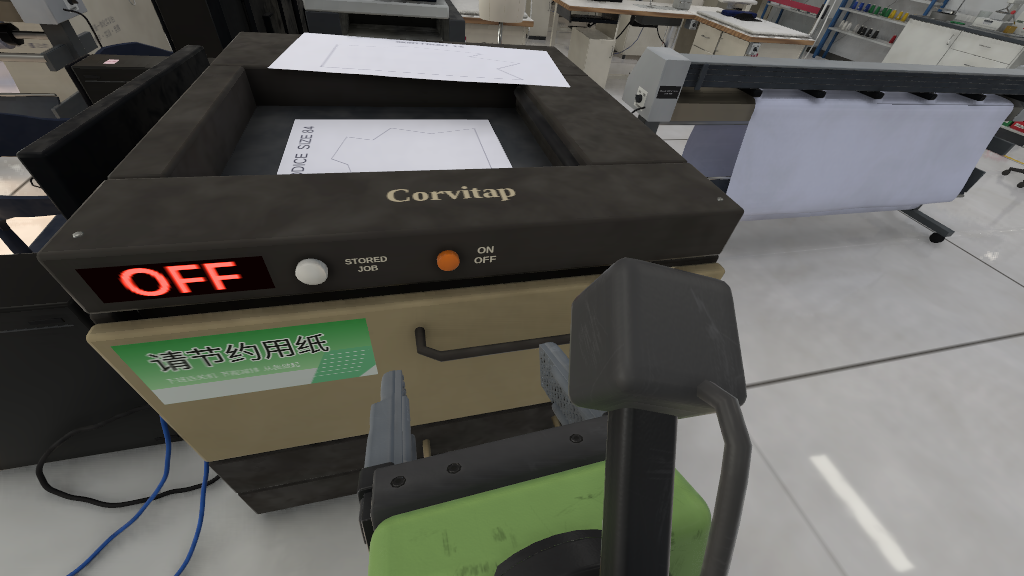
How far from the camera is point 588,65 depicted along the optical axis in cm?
406.7

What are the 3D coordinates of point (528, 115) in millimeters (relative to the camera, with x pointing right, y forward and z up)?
(25, 600, 257)

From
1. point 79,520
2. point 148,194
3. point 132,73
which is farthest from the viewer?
point 132,73

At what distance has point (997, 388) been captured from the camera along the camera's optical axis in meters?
1.83

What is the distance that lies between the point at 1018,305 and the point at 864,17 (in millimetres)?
6457

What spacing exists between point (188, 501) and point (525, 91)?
2.427ft

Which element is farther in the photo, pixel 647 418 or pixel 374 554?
pixel 374 554

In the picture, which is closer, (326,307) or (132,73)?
(326,307)

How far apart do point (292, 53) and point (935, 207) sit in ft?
14.45

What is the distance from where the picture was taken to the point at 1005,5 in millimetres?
4865

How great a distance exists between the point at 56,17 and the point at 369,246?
8.290 feet

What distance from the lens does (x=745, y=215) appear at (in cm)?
215.1

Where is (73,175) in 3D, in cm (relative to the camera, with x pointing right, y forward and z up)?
(-52.9, 48.6, 13.6)

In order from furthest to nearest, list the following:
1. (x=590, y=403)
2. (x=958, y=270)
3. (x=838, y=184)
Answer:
(x=958, y=270)
(x=838, y=184)
(x=590, y=403)

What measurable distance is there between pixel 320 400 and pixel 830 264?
2.93 meters

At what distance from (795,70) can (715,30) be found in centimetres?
257.2

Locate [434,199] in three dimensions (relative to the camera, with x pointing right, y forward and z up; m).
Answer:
(-0.066, 0.343, 0.075)

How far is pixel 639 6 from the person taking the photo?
13.069ft

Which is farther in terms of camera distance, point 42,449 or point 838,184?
point 838,184

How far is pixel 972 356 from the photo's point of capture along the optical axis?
6.437ft

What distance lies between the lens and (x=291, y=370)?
13.96 inches

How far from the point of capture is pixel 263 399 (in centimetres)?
37.3

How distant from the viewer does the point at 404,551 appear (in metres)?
0.10
